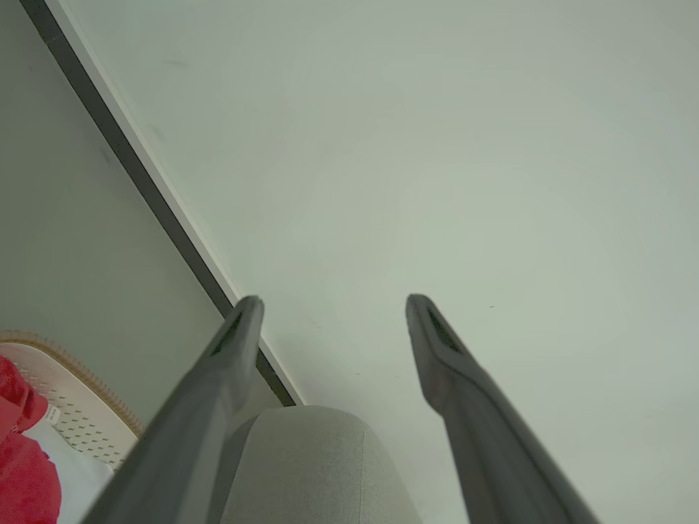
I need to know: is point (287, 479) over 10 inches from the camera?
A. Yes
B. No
A
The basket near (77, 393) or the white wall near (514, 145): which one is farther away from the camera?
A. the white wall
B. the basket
A
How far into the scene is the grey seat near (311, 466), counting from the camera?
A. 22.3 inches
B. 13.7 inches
A
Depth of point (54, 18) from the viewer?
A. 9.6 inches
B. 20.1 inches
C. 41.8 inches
B
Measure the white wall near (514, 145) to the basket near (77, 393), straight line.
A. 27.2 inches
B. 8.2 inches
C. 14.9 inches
A
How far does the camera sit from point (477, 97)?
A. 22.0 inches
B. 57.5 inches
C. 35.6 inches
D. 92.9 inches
A
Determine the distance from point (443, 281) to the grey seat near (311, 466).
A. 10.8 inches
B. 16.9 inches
B
